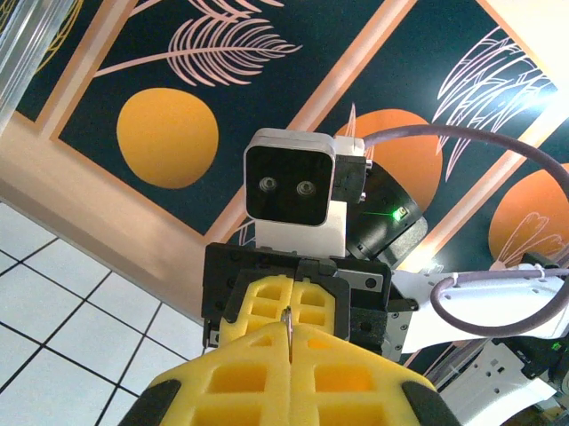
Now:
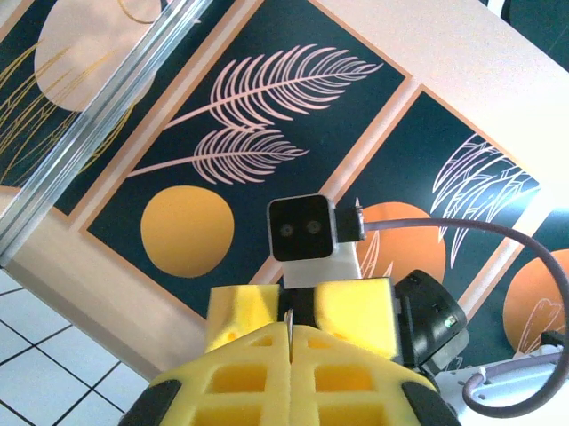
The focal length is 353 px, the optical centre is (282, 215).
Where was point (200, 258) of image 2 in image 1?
[184, 168]
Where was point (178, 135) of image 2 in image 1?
[147, 24]
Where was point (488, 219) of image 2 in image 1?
[494, 129]
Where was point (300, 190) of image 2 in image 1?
[292, 94]
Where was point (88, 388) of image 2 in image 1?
[81, 299]
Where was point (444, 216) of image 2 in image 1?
[446, 125]
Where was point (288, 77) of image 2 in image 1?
out of view
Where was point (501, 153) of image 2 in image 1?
[523, 53]
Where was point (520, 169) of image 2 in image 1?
[540, 73]
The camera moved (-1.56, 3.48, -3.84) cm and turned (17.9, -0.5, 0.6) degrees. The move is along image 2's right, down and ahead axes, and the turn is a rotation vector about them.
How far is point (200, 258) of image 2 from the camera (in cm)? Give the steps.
In image 1: (184, 168)
Lens distortion: small
Without the rotation = (184, 168) rotated by (-17.9, 0.5, -0.6) degrees = (187, 280)
Disparity in y = 280 - 258 = 22 px
Pixels from centre = 280 - 215 = 65 px
Depth = (focal length × move down - pixels from centre × move ahead) / disparity = (353 × 3.48 - 65 × (-3.84)) / 22 = (1228.44 - (-249.6)) / 22 = 1478.04 / 22 = 67.2 cm
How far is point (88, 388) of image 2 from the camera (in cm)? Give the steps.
In image 1: (81, 299)
Lens distortion: small
Without the rotation = (81, 299) rotated by (-17.9, 0.5, -0.6) degrees = (59, 431)
Disparity in y = 431 - 388 = 43 px
Pixels from centre = 431 - 215 = 216 px
Depth = (focal length × move down - pixels from centre × move ahead) / disparity = (353 × 3.48 - 216 × (-3.84)) / 43 = (1228.44 - (-829.44)) / 43 = 2057.88 / 43 = 47.9 cm
